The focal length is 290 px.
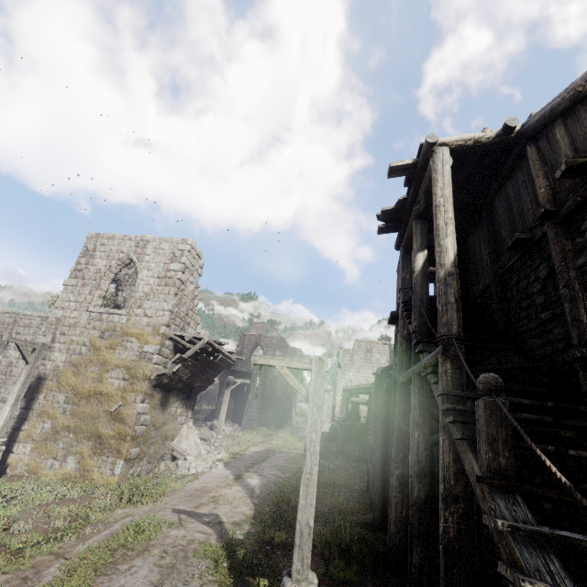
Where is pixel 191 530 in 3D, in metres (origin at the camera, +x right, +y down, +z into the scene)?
(-2.93, 6.79, 8.41)

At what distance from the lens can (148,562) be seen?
665 centimetres

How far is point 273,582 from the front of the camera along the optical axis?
6484mm

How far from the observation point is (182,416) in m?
16.3

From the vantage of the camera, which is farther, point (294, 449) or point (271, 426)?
point (271, 426)

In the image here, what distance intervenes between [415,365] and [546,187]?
4.82 metres

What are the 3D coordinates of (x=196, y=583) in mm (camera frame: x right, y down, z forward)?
(-2030, 6089, 6156)

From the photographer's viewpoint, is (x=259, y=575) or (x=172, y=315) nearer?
(x=259, y=575)

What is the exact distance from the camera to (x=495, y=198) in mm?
8719

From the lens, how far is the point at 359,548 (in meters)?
8.09

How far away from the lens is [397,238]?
11602 mm

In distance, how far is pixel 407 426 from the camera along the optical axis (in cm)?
901

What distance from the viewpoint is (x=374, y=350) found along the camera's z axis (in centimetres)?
3584

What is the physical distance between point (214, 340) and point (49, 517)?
7.79 m

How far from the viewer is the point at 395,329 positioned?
1216cm

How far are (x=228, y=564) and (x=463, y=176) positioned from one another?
1187 cm

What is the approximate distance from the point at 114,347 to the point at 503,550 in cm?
1471

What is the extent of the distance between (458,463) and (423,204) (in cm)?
685

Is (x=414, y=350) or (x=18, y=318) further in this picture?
(x=18, y=318)

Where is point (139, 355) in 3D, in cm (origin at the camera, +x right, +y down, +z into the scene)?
(-691, 279, 1320)

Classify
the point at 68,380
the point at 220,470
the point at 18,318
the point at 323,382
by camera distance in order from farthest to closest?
1. the point at 18,318
2. the point at 220,470
3. the point at 68,380
4. the point at 323,382

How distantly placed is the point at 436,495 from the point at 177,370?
40.0 feet

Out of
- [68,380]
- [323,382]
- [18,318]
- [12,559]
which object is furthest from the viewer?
[18,318]
